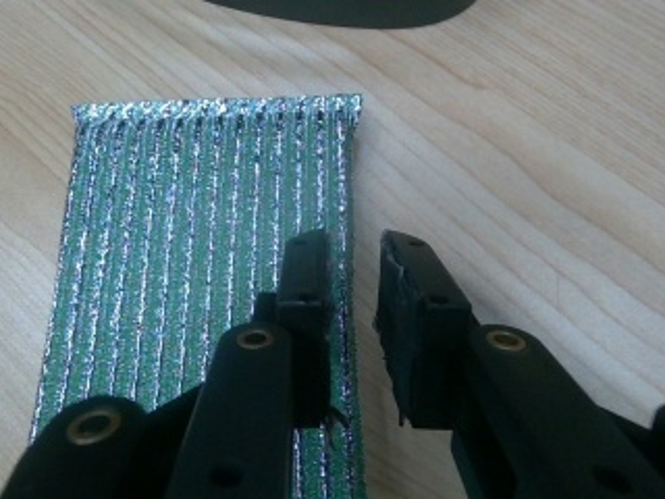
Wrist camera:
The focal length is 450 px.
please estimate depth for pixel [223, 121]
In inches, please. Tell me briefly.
Maybe 5.7 inches.
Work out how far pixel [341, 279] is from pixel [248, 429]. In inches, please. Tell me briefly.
Straight line: 3.1 inches.
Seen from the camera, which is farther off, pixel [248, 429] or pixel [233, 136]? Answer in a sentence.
Pixel [233, 136] is further.
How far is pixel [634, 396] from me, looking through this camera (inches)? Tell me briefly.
Somewhere near 5.1 inches.
